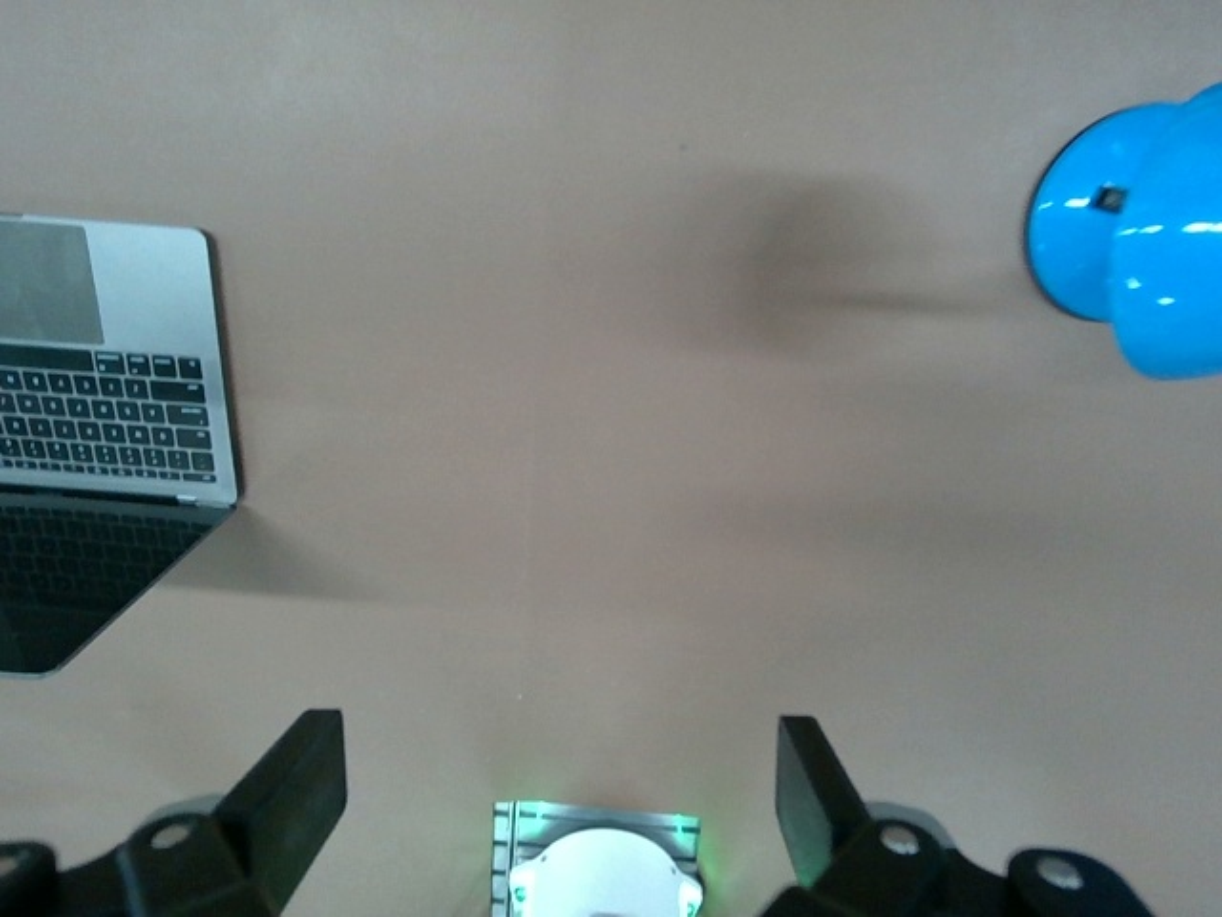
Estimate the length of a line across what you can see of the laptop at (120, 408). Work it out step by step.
Actual size ≈ 26.9 cm
Edge pixels: (120, 224), (120, 614)
Size in pixels = 614 - 224 = 390 px
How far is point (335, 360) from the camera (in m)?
0.548
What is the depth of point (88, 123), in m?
0.495
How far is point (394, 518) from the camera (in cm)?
59.3
